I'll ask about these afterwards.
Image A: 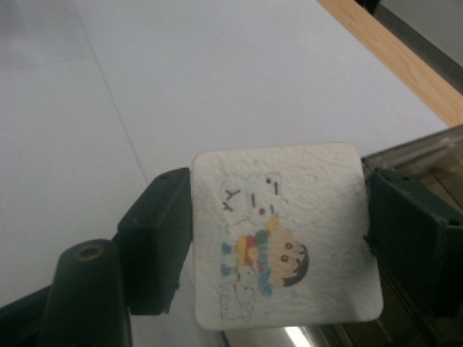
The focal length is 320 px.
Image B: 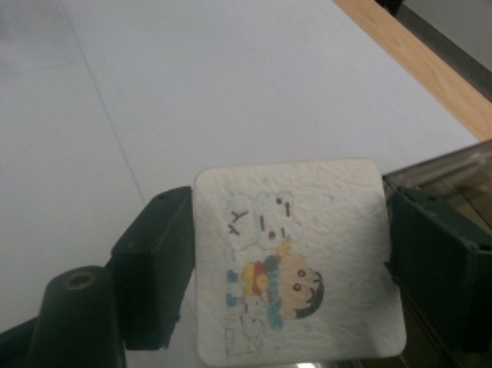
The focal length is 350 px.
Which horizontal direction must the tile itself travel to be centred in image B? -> Right
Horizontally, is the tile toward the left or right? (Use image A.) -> Left
